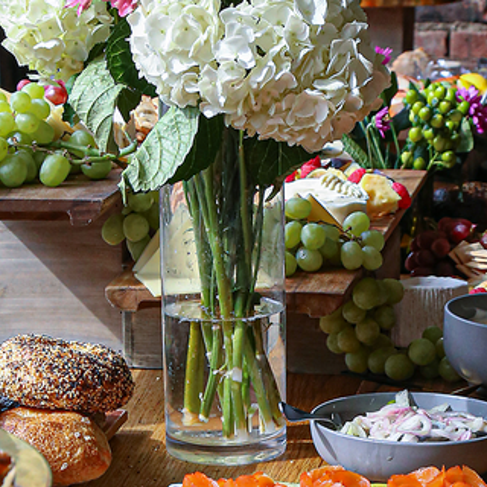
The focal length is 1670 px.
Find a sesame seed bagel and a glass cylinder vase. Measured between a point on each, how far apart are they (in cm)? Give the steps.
Sesame seed bagel: at (60, 375), depth ≈ 137.3 cm
Glass cylinder vase: at (224, 314), depth ≈ 137.0 cm
Gap in the image plane ≈ 14.4 cm
Depth gap = 137.3 - 137.0 = 0.3 cm
Distance = √(gap in the image plane² + depth gap²) = √(14.4² + 0.3²) = 14.4 cm
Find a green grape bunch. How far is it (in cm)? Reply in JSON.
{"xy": [12, 143], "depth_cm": 156.0}
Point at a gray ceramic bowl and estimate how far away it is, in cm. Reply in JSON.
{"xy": [410, 452], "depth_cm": 131.7}
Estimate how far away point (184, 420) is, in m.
1.41
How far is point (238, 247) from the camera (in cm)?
135.2
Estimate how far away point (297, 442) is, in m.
1.47
